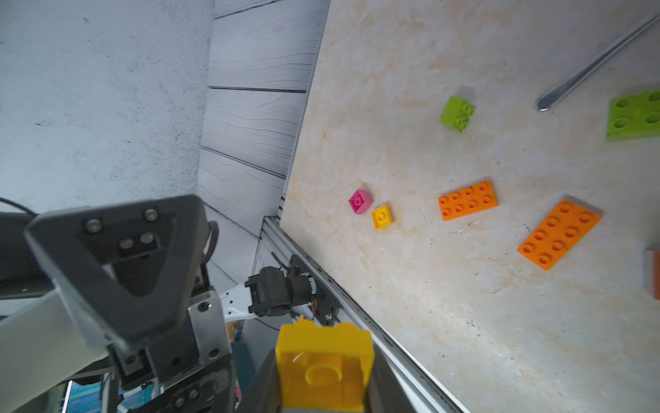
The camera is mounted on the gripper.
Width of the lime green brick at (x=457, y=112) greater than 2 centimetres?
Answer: yep
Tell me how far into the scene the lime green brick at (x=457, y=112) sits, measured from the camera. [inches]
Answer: I'd estimate 11.4 inches.
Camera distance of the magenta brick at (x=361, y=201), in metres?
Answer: Around 0.424 metres.
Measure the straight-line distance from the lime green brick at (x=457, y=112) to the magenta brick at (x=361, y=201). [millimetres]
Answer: Best guess: 193 millimetres.
